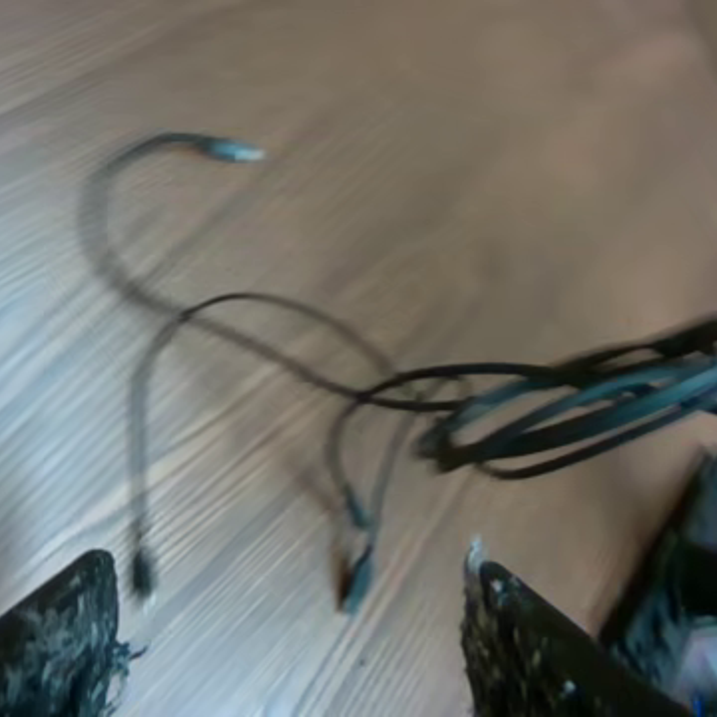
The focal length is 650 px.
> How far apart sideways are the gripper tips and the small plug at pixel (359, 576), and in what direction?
right by 0.041 m
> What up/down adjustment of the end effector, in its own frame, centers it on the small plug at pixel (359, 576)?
down by 0.258 m
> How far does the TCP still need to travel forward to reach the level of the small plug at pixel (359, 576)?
0.263 m
